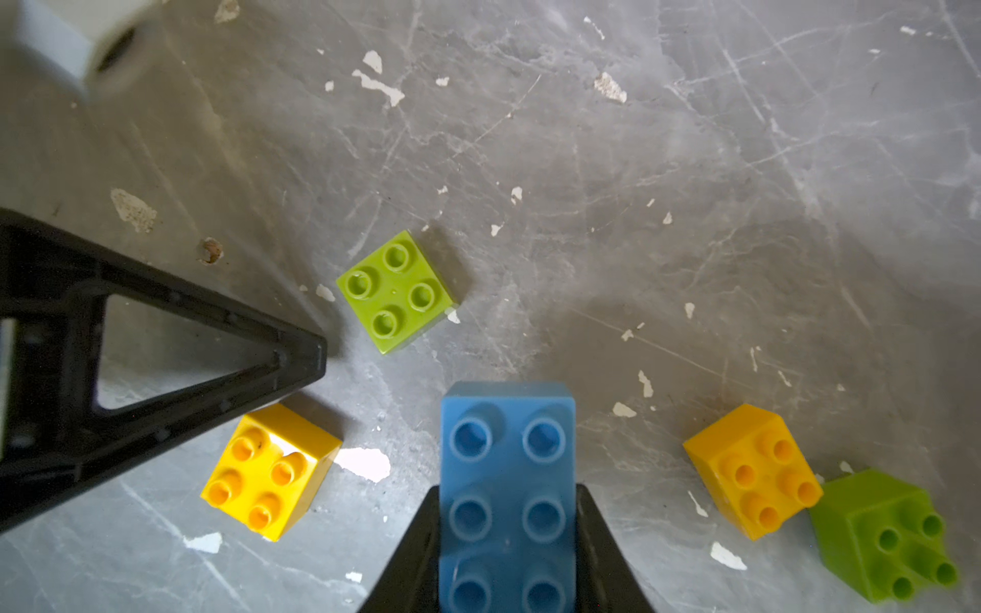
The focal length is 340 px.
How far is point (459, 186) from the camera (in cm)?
14.9
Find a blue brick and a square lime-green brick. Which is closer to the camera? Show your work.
Blue brick: at (509, 424), depth ≈ 7.8 cm
Square lime-green brick: at (396, 295), depth ≈ 12.6 cm
Comparison: 7.8 < 12.6
Closer: blue brick
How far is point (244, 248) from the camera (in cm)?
14.6
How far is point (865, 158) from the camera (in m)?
0.15
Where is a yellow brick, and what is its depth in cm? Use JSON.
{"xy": [747, 458], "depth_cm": 12.7}
